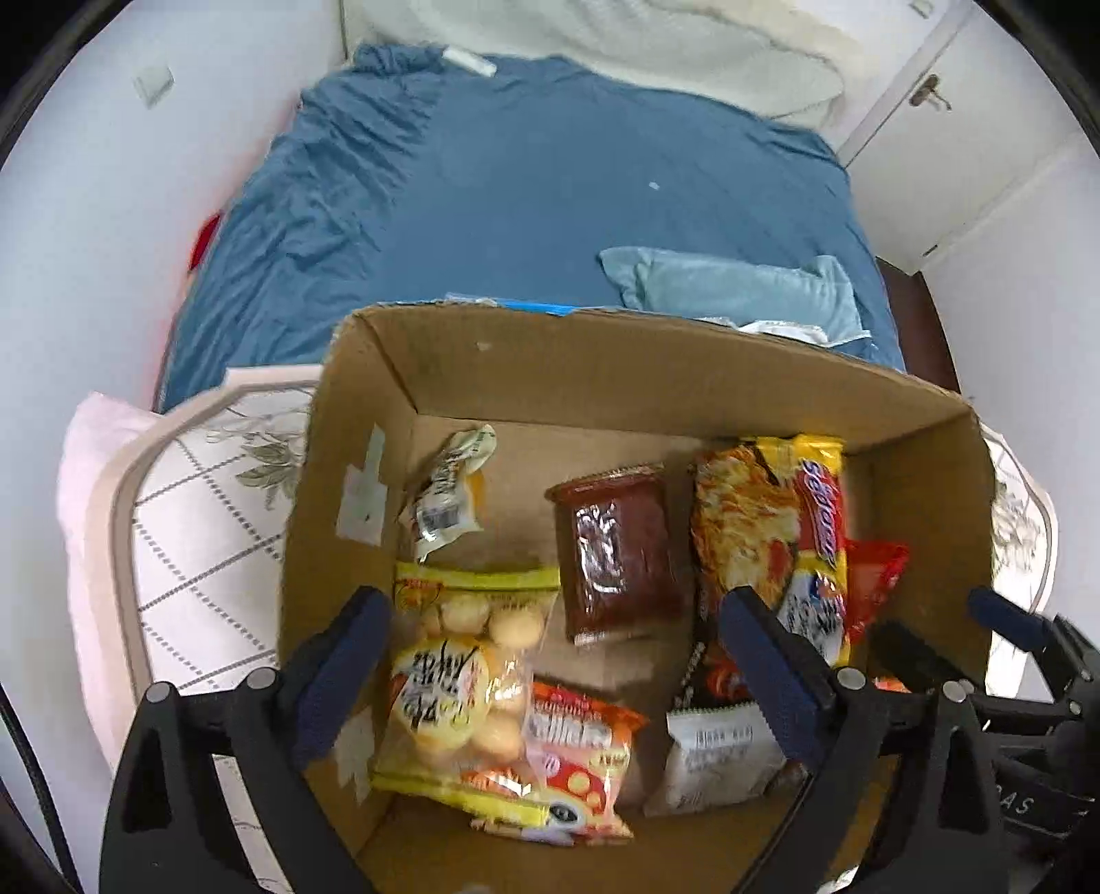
### Can you tell me if the dark-red packet is too wide for a gripper that opens to 3 centimetres?
Yes.

### Regarding the picture, is the dark-red packet down or up from the box at [619, 364]?
down

